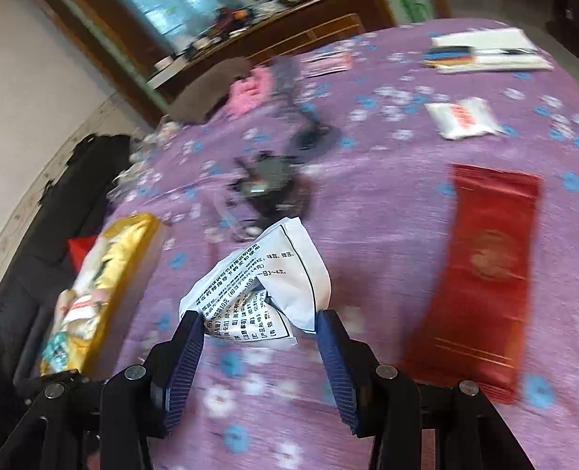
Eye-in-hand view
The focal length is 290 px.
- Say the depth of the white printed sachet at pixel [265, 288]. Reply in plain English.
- Close to 4.6 inches.
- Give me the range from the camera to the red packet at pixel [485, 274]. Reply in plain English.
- 5.9 inches from the camera.
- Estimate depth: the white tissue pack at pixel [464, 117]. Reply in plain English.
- Estimated at 9.9 inches.
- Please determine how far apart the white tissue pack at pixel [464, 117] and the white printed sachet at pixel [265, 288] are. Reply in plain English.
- That's roughly 11.2 inches.
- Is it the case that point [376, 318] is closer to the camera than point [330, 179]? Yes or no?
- yes
